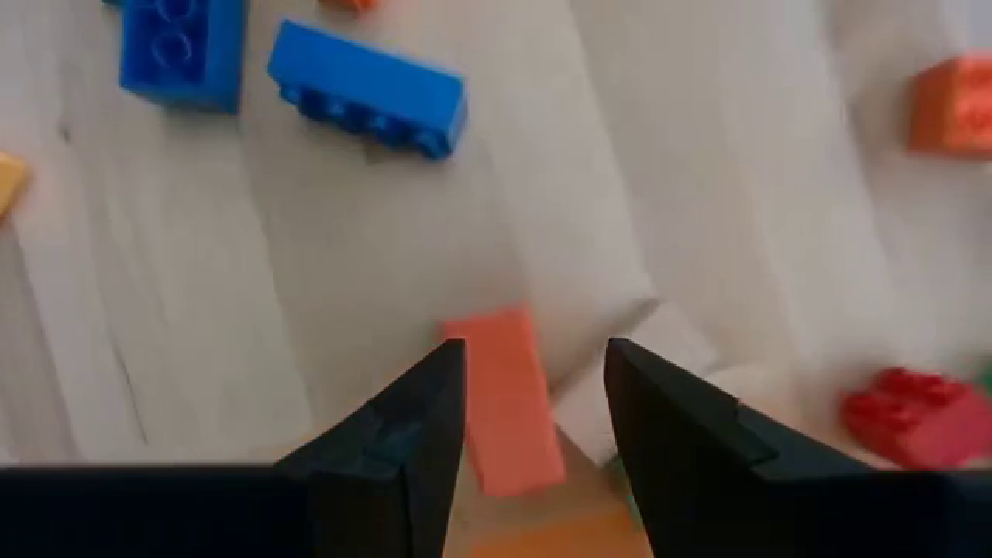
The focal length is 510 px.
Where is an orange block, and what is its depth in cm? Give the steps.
Position in the image: (515, 450)
Opposite edges: (485, 315), (524, 492)
Size in pixels = sqrt((524 - 485)^2 + (492 - 315)^2) = 181 px
Real size: about 6.0 cm
Distance = focal length * real size / size in pixels = 510 * 6.0 / 181 = 16.9 cm
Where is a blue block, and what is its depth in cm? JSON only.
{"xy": [352, 86], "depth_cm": 16.6}
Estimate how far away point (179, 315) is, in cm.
19.7
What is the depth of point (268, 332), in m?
0.197
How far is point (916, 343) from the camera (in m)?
0.196
